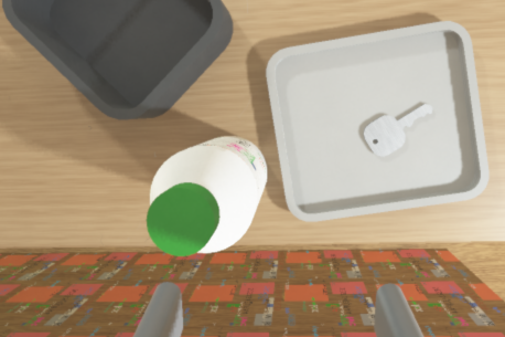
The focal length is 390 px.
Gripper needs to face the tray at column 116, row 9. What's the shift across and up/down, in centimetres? left 12.3cm, up 11.2cm
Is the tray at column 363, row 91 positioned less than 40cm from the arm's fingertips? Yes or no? yes
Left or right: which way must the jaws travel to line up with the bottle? left
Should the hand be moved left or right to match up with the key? right
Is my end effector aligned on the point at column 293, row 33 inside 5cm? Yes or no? no
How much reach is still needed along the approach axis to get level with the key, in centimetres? roughly 16.1cm
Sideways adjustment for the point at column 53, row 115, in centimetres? left 17.6cm
